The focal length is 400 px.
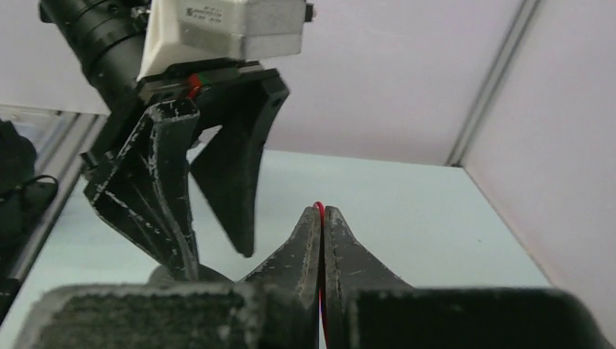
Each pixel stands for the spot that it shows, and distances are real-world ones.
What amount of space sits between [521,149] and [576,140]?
112mm

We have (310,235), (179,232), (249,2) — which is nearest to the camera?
(310,235)

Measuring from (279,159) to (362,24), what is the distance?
284mm

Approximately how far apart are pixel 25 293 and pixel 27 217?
0.348ft

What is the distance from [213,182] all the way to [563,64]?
633 millimetres

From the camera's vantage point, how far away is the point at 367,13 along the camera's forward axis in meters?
0.680

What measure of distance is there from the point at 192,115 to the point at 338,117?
633 mm

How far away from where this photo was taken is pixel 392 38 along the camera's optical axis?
2.338ft

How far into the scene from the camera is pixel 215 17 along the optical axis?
15.6 centimetres

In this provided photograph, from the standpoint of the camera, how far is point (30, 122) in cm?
66.5

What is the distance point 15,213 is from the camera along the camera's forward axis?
448 mm

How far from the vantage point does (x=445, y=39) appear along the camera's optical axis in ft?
2.380

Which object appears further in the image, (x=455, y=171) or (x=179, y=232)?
(x=455, y=171)

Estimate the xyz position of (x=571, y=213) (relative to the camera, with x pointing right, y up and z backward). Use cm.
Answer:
(40.9, -6.1, -59.1)

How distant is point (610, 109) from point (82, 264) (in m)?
0.729

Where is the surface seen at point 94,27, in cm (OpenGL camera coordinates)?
(-11.2, 7.7, -20.9)

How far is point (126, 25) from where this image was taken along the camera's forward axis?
0.210 metres

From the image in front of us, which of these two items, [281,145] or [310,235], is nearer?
[310,235]

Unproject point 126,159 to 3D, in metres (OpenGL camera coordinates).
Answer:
(-0.090, 0.007, -0.201)

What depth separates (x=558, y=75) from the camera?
0.634 metres

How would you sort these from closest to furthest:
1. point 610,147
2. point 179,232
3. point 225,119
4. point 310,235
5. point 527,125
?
point 310,235 → point 179,232 → point 225,119 → point 610,147 → point 527,125

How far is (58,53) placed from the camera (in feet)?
2.166
